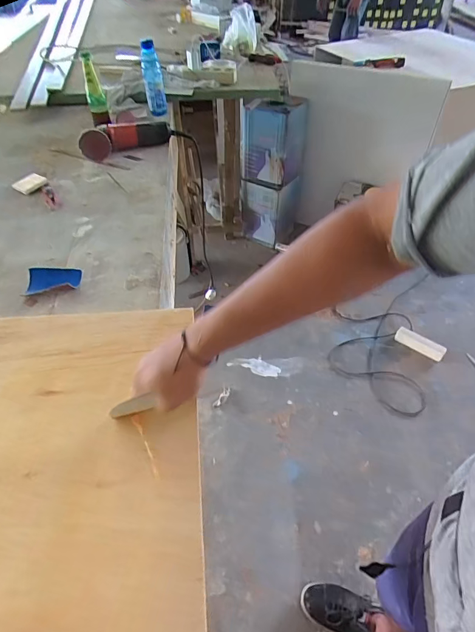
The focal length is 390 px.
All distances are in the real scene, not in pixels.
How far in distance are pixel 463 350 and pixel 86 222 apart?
1.55 metres

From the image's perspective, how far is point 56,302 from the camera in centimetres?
73.5

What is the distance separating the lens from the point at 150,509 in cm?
45.6

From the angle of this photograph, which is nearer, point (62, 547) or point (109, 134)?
point (62, 547)

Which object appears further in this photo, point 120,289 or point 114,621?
point 120,289

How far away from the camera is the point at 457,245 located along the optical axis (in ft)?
0.90

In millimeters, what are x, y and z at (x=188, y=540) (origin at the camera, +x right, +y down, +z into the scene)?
(-54, 250, 434)

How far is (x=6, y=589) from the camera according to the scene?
15.70 inches

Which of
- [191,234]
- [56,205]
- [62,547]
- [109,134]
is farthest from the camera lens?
[191,234]

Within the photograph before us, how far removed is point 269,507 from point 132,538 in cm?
90.4

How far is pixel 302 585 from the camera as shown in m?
1.09

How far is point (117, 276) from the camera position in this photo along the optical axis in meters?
0.79

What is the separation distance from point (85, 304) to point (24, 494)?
0.36m

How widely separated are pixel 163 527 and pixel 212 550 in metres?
0.82

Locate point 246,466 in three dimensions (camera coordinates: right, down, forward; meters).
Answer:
(0.030, 0.514, 1.326)

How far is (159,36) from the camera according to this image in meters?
2.22

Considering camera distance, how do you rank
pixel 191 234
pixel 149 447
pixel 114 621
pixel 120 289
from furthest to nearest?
pixel 191 234
pixel 120 289
pixel 149 447
pixel 114 621

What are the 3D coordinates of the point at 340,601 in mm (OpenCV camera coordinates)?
(272, 757, 1029)

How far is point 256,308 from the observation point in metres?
0.40

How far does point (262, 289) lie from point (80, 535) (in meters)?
0.34

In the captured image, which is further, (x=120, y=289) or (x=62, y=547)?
(x=120, y=289)

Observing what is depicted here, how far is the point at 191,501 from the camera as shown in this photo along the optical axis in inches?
18.21

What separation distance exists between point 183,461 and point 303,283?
0.922 feet
